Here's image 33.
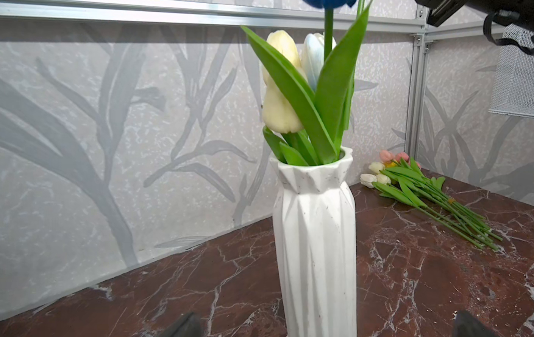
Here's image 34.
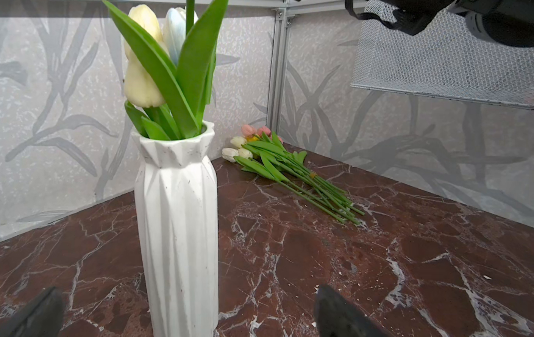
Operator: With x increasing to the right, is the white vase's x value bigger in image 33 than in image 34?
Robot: Yes.
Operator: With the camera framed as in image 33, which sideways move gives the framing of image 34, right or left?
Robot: Right.
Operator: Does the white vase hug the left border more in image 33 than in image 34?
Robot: No.
